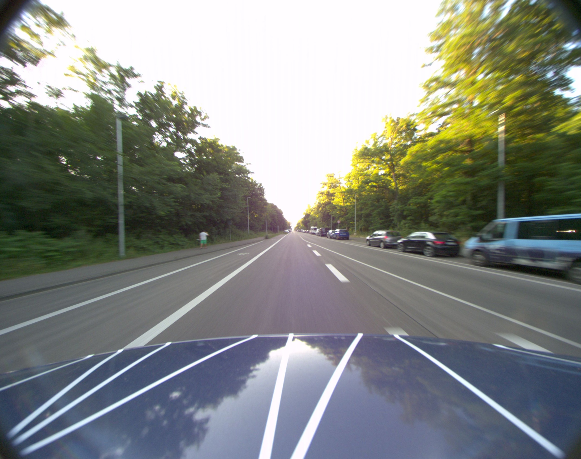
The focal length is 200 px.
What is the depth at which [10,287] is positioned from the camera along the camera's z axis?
674 centimetres

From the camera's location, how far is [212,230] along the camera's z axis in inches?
962

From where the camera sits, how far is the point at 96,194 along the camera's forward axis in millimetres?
11080

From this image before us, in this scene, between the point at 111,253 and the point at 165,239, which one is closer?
the point at 111,253

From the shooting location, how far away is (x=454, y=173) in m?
15.8

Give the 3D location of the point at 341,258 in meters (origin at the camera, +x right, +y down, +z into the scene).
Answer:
(2.73, 1.51, 11.31)

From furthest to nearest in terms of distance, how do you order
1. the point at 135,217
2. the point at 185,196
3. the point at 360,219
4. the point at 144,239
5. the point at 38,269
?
1. the point at 360,219
2. the point at 185,196
3. the point at 144,239
4. the point at 135,217
5. the point at 38,269

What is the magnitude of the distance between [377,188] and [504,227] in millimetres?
29578

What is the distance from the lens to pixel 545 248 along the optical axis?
628 cm

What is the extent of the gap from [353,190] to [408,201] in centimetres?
1563

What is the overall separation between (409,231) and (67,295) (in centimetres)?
2668

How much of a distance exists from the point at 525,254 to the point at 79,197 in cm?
2152

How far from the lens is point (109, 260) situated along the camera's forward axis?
38.4ft

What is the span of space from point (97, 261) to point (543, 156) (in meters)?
26.7

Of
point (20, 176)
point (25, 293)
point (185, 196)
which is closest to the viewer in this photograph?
point (25, 293)

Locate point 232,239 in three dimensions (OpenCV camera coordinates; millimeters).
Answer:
(-8682, 1198, 29829)

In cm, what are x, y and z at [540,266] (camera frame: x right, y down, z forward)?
(782, 108, 641)

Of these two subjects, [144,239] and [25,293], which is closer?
[25,293]

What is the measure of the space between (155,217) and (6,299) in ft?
34.4

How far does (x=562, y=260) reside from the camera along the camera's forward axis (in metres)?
5.90

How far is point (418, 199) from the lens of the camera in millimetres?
23831

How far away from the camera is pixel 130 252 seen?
1225cm

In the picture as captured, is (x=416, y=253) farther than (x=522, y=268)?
Yes
